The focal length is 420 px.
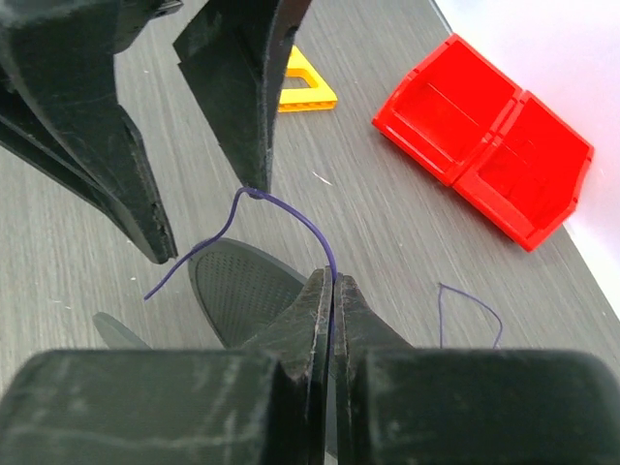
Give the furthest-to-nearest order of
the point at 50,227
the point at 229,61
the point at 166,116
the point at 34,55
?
the point at 166,116
the point at 50,227
the point at 229,61
the point at 34,55

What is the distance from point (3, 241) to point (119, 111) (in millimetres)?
297

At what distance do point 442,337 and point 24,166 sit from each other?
1.356ft

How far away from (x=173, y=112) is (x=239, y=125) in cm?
30.5

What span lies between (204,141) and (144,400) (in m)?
0.434

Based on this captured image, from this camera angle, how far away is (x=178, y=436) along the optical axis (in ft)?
0.101

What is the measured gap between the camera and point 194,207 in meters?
0.403

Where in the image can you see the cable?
(300, 218)

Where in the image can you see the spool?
(238, 285)

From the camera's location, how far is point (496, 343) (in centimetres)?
42.7

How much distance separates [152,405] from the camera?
3.2 centimetres

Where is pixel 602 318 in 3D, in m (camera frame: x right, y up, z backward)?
(0.359, -0.106, -0.486)

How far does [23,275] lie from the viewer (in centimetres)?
33.6

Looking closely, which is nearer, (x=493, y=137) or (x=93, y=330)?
(x=93, y=330)

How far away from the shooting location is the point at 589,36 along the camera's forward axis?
0.512 m

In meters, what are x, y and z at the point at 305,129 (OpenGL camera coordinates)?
(-0.004, 0.120, -0.491)

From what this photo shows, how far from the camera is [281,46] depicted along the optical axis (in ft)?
0.486

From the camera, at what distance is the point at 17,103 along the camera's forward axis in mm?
135

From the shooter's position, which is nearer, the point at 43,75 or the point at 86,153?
the point at 43,75
